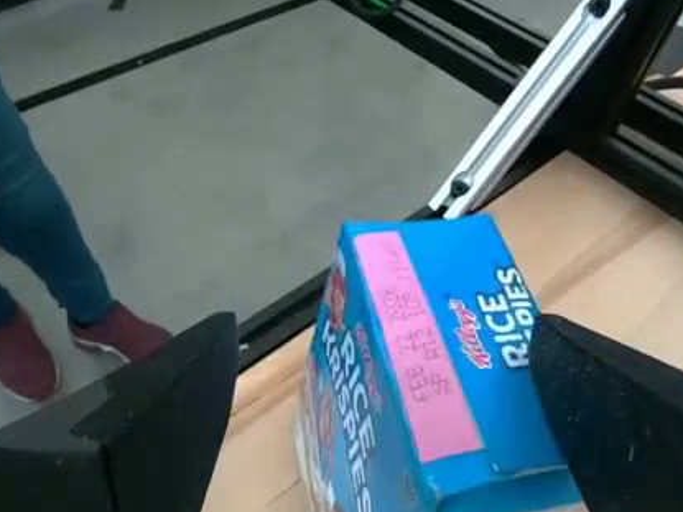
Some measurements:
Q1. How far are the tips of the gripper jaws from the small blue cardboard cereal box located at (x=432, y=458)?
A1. 26 mm.

